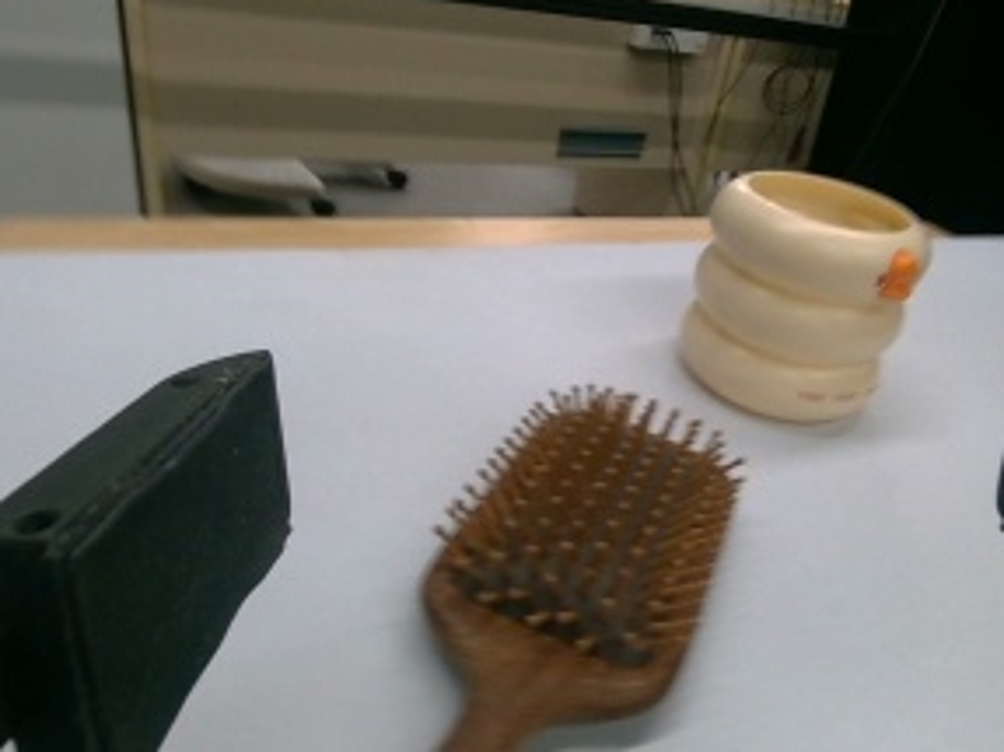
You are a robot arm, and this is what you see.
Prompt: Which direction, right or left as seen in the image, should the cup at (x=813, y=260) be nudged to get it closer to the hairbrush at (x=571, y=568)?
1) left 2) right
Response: 1)

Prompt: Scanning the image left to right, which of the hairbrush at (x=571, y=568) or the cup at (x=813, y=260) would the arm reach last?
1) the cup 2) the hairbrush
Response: 1)

